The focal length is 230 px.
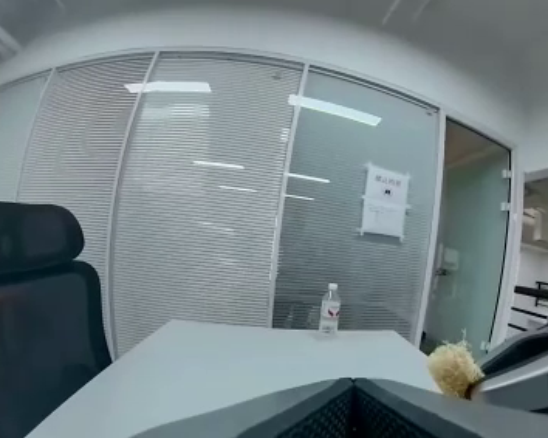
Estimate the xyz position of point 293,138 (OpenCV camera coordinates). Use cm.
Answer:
(10.3, -49.7, 145.5)

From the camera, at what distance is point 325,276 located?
1.357 metres

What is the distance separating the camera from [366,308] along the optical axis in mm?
1329

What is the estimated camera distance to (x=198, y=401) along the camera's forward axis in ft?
1.366

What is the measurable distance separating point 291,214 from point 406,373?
3.469ft

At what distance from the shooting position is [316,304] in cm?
133.8

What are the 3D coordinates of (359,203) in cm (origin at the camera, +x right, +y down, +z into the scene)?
(52.8, -11.0, 140.6)

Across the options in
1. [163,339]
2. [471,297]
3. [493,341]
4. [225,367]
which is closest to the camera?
[225,367]

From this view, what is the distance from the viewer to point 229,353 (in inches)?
25.78

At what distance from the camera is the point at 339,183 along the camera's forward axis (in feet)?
4.666

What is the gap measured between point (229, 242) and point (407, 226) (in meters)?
1.136

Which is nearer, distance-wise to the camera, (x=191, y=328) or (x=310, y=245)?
(x=191, y=328)

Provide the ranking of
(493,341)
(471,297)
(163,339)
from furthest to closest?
(471,297) > (493,341) > (163,339)

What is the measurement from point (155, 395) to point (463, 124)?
7.789 feet

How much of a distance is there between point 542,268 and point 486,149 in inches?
63.43

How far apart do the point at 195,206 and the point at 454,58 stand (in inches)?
95.89

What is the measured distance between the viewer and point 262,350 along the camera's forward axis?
0.683m

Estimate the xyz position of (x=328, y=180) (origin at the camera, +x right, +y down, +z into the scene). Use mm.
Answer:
(326, -245, 1424)

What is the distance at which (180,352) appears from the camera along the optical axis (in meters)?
0.646

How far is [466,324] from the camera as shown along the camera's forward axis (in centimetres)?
150.2

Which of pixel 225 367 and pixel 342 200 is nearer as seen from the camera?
pixel 225 367

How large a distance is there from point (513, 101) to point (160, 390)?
3255 mm

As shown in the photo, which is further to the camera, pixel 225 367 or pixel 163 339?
pixel 163 339
